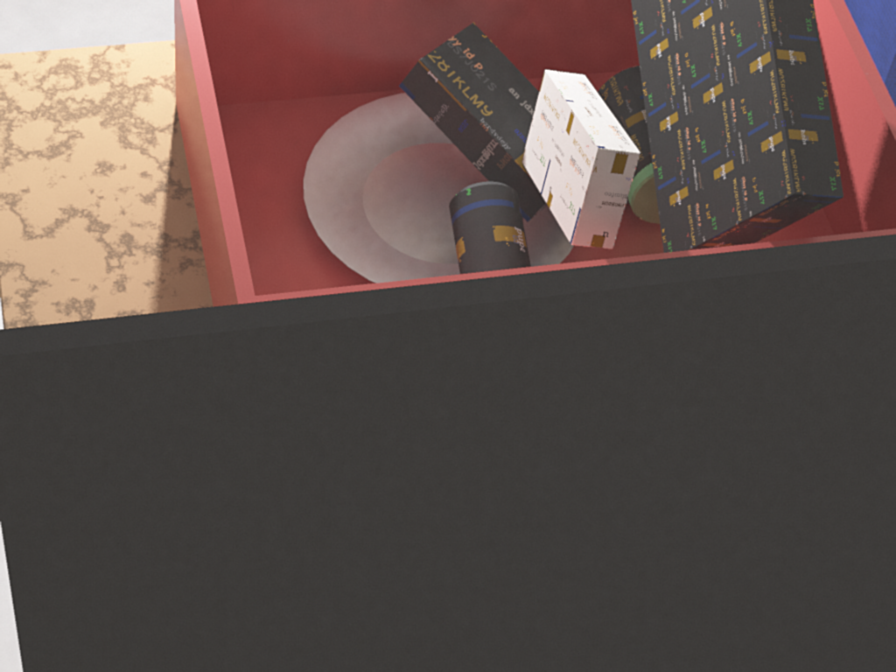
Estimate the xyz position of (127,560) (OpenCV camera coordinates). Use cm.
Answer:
(-22.1, 15.5, 137.2)

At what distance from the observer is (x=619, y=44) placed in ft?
6.408

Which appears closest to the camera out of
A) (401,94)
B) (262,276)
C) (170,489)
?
(170,489)

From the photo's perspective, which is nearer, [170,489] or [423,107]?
[170,489]

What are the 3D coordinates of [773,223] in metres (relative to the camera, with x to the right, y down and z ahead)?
(0.273, -0.094, 1.666)

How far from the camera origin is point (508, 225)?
67.99 inches

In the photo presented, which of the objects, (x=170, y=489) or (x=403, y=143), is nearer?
(x=170, y=489)

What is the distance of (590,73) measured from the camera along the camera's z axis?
6.488 feet

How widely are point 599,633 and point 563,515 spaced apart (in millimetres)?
194

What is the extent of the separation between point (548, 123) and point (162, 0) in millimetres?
1680

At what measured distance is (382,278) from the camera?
176.6cm

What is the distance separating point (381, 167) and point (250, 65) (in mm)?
156

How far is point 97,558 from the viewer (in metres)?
1.362

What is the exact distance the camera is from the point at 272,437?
1293 mm

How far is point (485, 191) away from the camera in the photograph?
1.736m

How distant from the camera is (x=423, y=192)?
72.91 inches

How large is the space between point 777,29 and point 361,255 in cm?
42.0

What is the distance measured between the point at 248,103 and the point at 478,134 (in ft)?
0.837

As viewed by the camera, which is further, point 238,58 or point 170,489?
point 238,58

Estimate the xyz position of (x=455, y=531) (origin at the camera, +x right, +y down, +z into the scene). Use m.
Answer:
(0.005, 0.141, 1.434)

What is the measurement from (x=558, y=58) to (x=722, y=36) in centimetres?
29.3

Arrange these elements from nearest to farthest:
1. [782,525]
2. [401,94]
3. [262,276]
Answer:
[782,525] → [262,276] → [401,94]

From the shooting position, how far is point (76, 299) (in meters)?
1.744
